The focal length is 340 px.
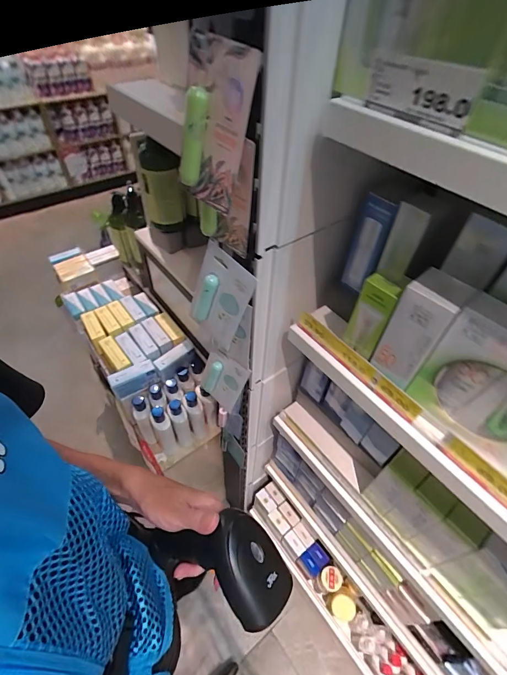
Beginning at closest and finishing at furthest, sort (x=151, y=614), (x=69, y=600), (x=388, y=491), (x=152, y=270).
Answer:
(x=69, y=600), (x=151, y=614), (x=388, y=491), (x=152, y=270)

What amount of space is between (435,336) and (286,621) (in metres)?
1.257

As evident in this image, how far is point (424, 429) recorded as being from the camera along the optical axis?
0.419 m

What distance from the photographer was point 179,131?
419 mm

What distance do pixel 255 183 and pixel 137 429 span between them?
78.1 cm

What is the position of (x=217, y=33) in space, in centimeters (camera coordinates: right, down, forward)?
(-2.7, -23.2, 25.6)

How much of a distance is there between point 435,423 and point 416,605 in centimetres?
50.0

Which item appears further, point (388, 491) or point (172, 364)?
point (172, 364)

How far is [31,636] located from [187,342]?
0.648m

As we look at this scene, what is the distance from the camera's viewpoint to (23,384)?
363 mm

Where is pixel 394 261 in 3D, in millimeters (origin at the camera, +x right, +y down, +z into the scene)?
(180, -97, 428)

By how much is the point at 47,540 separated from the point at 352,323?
386 mm

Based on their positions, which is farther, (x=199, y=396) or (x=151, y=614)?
(x=199, y=396)

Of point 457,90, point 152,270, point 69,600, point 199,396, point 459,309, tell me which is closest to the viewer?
point 457,90

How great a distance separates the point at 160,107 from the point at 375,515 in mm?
741

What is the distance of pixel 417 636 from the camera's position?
28.31 inches

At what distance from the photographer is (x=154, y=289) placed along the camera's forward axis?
37.15 inches

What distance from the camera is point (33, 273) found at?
75.70 inches

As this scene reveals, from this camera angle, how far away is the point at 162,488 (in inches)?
13.85

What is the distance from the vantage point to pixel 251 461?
954 millimetres

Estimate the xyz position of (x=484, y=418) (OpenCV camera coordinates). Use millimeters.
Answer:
(263, 93, 383)

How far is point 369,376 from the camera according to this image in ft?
1.472

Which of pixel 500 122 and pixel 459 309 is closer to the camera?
pixel 500 122
